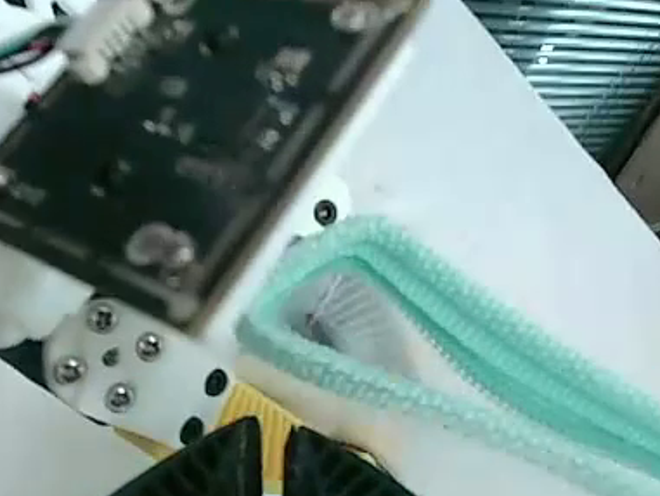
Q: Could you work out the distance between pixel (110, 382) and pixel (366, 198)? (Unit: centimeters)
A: Around 32.9 cm.
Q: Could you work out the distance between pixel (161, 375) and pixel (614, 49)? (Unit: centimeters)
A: Around 109.2 cm.
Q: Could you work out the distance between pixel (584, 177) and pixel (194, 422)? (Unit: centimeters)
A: Around 46.3 cm.
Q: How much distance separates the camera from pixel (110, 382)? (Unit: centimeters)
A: Around 16.2 cm.
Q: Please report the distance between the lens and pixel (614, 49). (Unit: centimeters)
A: Around 112.6 cm.
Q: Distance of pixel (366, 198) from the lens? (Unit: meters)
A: Around 0.479 m.
